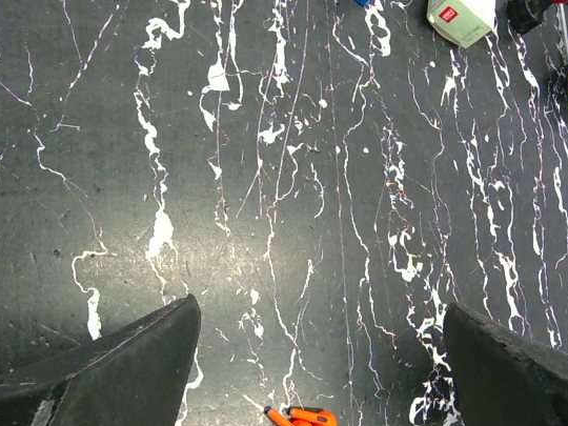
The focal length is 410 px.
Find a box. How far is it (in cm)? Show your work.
Pixel: (460, 19)
Edge pixels: (429, 24), (492, 24)
Size in the image = 492 - 429 = 63 px
Physical size ≈ 5.5 cm
Depth = focal length * physical size / size in the image = 410 * 5.5 / 63 = 35.8 cm
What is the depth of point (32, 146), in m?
0.21
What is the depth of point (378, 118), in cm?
33.5
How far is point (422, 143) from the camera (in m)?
0.36
